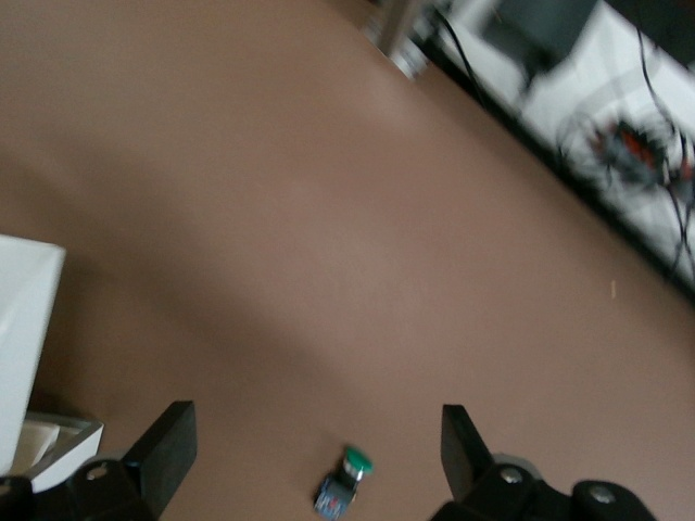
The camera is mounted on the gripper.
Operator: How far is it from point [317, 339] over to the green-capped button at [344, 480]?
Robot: 16.8 cm
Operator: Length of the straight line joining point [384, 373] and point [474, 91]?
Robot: 38.5 cm
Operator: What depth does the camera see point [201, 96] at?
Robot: 50.9 cm
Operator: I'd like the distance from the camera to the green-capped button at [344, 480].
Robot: 49.4 cm
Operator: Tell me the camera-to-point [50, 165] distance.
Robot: 48.5 cm
